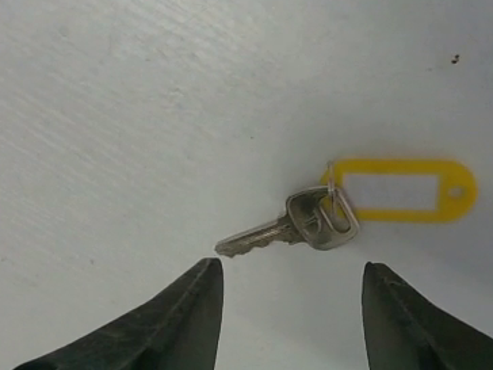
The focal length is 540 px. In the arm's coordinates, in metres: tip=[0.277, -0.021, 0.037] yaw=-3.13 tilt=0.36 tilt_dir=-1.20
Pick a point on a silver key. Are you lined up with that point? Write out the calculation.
Silver key: at (324, 224)
Going straight down, the gripper lands at: (306, 211)
Gap right in the picture ≈ 0.007 m
Gap up in the picture ≈ -0.004 m
Picture right, in the arm's axes = (cos(yaw), sin(yaw)) = (cos(-3.13), sin(-3.13)) = (-1.000, -0.012)
Picture up, in the arm's axes = (-sin(yaw), cos(yaw)) = (0.012, -1.000)
Move = gap right × picture right + gap up × picture up = 0.007 × (-1.000, -0.012) + (-0.004) × (0.012, -1.000) = (-0.007, 0.004) m
Goal = tip + move = (0.277, -0.021) + (-0.007, 0.004) = (0.270, -0.017) m
Length of the move = √((-0.007)² + 0.004²) = 0.008 m
Lined up (within 0.02 m)? 0.008 < 0.02, so yes
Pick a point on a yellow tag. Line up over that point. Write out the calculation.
Yellow tag: at (388, 190)
Going straight down, the gripper lands at: (306, 211)
Gap right in the picture ≈ 0.026 m
Gap up in the picture ≈ 0.010 m
Picture right, in the arm's axes = (cos(yaw), sin(yaw)) = (cos(-3.13), sin(-3.13)) = (-1.000, -0.012)
Picture up, in the arm's axes = (-sin(yaw), cos(yaw)) = (0.012, -1.000)
Move = gap right × picture right + gap up × picture up = 0.026 × (-1.000, -0.012) + 0.010 × (0.012, -1.000) = (-0.026, -0.010) m
Goal = tip + move = (0.277, -0.021) + (-0.026, -0.010) = (0.251, -0.031) m
Length of the move = √((-0.026)² + (-0.010)²) = 0.028 m
Already lined up (within 0.02 m)? 0.028 ≥ 0.02, so no
